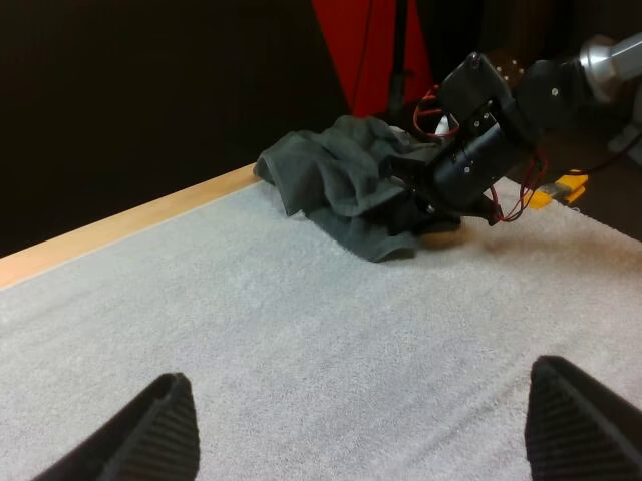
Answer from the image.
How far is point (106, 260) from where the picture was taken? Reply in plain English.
The depth of point (106, 260) is 63.0 centimetres.

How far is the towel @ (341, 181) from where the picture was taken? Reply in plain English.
The depth of the towel @ (341, 181) is 69.4 centimetres.

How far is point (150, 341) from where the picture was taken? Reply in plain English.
The depth of point (150, 341) is 54.0 centimetres.

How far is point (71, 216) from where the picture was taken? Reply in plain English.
The depth of point (71, 216) is 119.4 centimetres.

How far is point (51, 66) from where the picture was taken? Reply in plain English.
The depth of point (51, 66) is 104.8 centimetres.

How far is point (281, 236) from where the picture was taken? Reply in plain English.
The depth of point (281, 236) is 67.0 centimetres.

